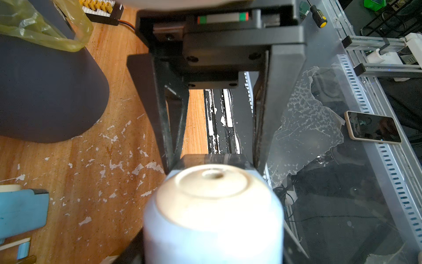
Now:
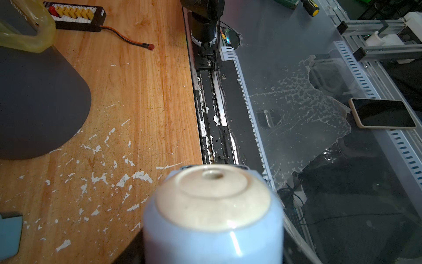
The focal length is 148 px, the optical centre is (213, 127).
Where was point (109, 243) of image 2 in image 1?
[124, 222]
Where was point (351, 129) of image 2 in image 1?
[343, 140]
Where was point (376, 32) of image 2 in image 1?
[378, 50]
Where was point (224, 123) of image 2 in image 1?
[230, 125]
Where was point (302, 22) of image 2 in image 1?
[309, 33]
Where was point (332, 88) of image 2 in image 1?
[331, 98]
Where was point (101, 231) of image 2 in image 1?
[118, 211]
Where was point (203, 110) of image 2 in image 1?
[211, 110]
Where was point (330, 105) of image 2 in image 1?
[327, 115]
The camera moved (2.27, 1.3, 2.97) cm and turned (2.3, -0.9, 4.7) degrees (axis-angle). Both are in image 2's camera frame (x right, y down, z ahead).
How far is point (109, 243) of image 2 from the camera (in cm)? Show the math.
Match in image 1: (124, 222)
Lens distortion: small, but non-square pixels can throw off triangulation
Depth by eye ≈ 23.3 cm
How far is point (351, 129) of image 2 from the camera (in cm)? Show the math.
Match in image 1: (343, 140)
Lens distortion: small
Without the rotation = (343, 140) rotated by (-2.3, 0.9, -4.7) degrees = (348, 135)
Shift in y = 135 − 129 = 6 px, too small to triangulate
Depth by eye ≈ 35.7 cm
